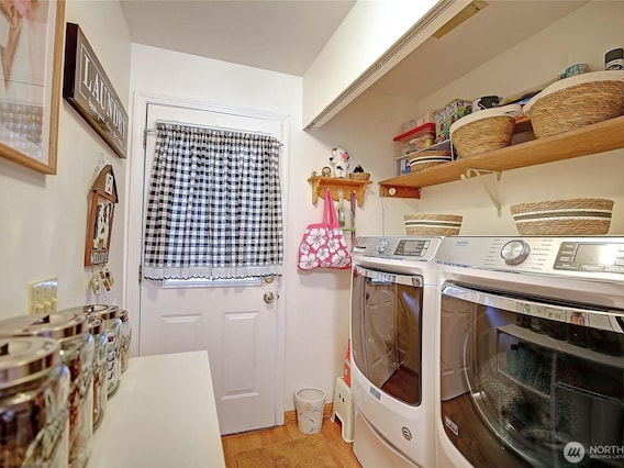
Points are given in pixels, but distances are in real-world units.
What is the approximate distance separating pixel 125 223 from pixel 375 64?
157 cm

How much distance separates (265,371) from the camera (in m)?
2.14

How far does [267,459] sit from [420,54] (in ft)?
8.17

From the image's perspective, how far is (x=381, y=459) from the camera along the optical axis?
1.51 meters

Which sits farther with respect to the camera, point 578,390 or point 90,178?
point 90,178

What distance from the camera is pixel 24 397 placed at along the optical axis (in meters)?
0.38

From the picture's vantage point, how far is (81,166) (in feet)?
3.55

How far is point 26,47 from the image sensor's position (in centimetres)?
68

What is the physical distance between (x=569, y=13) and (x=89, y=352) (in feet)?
7.48

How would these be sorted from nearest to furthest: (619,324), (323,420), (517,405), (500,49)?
(619,324)
(517,405)
(500,49)
(323,420)

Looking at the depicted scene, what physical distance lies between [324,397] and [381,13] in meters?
2.15

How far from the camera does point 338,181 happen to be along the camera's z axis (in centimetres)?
223

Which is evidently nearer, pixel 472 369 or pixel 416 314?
pixel 472 369

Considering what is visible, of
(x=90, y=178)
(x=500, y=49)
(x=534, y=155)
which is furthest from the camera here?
(x=500, y=49)

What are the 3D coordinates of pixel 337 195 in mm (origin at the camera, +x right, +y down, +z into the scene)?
(184, -280, 2306)

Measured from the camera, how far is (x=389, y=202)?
2465 millimetres

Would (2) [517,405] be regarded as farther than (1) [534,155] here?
No

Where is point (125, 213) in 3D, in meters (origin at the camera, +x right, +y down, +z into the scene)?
(-1.07, -0.12, 1.85)

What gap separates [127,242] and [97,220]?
730 millimetres

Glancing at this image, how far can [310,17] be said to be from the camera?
162 cm

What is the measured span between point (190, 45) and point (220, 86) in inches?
10.5

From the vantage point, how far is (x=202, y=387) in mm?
1000

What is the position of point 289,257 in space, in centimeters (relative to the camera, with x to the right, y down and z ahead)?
(-15, 16, 220)
